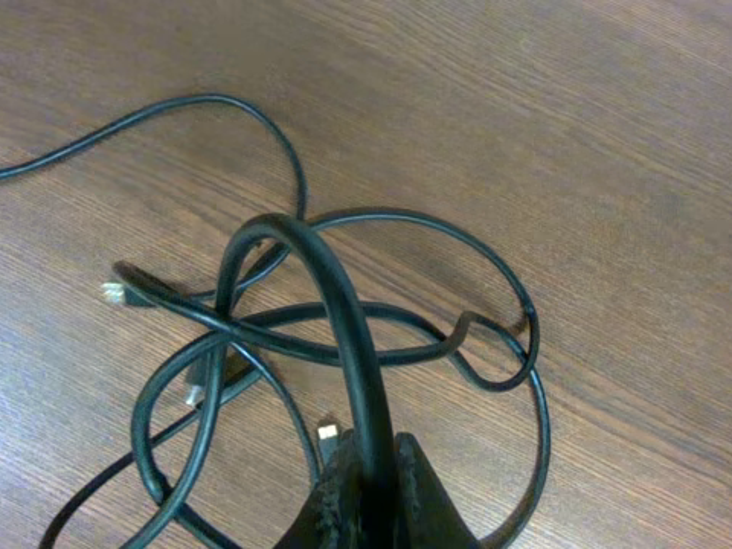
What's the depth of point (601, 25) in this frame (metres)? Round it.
Approx. 0.36m.
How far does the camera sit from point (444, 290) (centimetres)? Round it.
Approx. 31cm.
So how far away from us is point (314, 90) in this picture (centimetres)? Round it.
Approx. 34cm.
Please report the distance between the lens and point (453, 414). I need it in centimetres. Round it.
Approx. 30cm.
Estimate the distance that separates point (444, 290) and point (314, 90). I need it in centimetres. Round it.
Approx. 16cm.
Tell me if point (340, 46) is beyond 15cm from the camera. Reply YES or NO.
YES.
